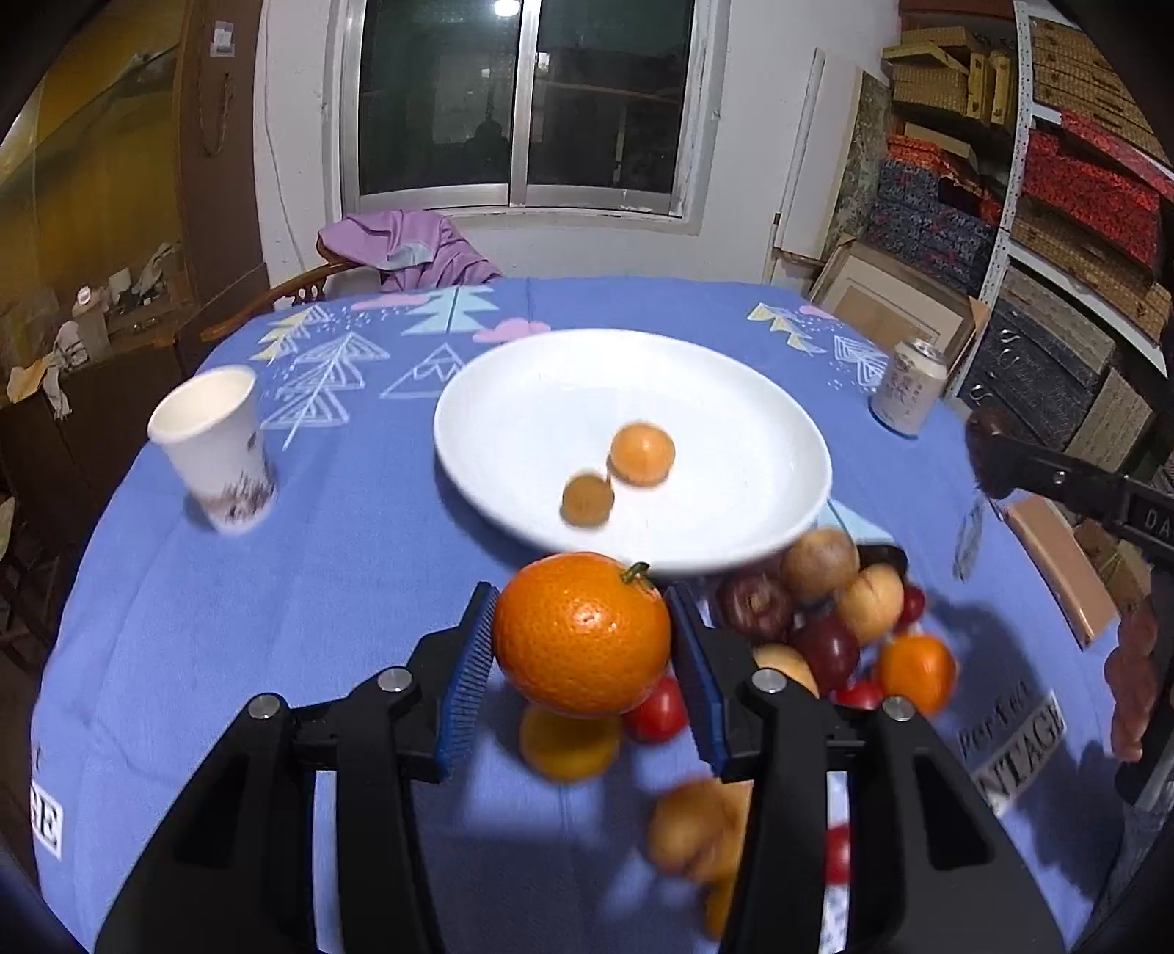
- State whether the small round brown fruit seen at (x=821, y=561) lies to the right or left of the white plate seen at (x=532, y=415) as seen in the image.
- Right.
- Look at the small round brown fruit seen at (x=821, y=561). Is the large orange seen at (x=580, y=627) farther from the camera than that, or closer?
- Closer.
- Depth check: is the large orange seen at (x=580, y=627) closer to or farther from the camera than the white plate seen at (x=532, y=415) is? Answer closer or farther.
- Closer.
- Would you say the large orange seen at (x=580, y=627) is wider than 9 cm?
- No.
- To reach the small round brown fruit seen at (x=821, y=561), does the large orange seen at (x=580, y=627) need to go left or right, judging by the image?
- Right.
